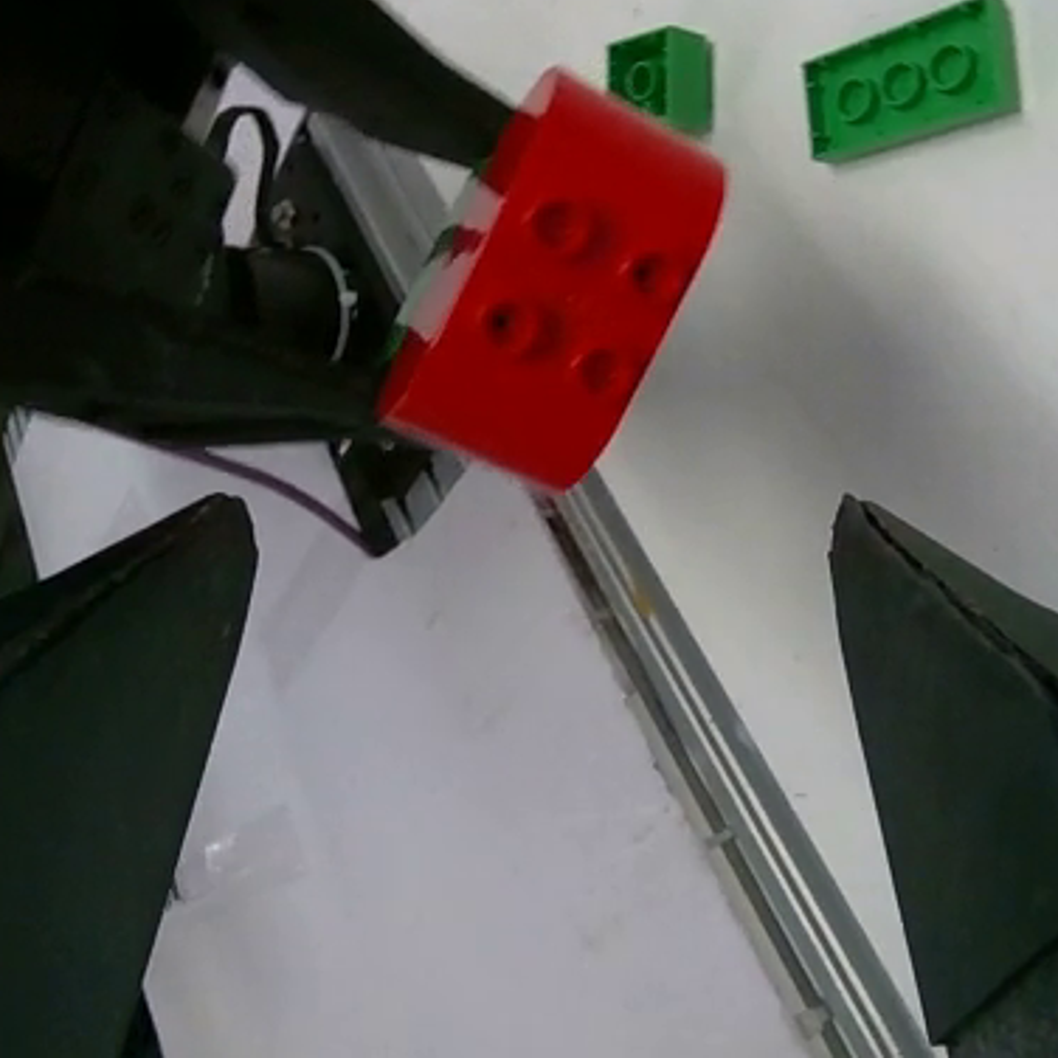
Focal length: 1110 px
To reach the green brick at (935, 74), does the small red lego at (541, 319) need to go left or right, judging by the image? Return JSON.
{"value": "right"}

Direction in the image for moving the small red lego at (541, 319) to the green brick at (935, 74)? Answer up or down. Return JSON.
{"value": "up"}

Depth from the camera, the green brick at (935, 74) as reference: is the small red lego at (541, 319) farther or closer? Return JSON.
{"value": "closer"}

